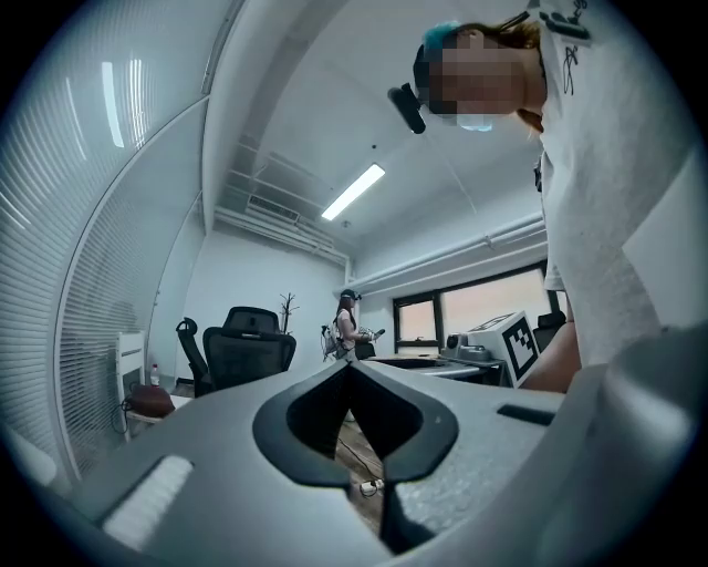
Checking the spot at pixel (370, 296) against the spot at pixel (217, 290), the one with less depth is the spot at pixel (217, 290).
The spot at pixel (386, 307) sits 3.45 m from the camera.
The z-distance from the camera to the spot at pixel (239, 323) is 0.81 m.
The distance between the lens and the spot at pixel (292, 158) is 2.14 m.
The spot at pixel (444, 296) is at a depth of 2.74 m.
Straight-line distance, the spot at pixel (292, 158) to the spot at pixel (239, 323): 2.51 m.
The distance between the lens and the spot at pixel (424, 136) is 1.78 m.
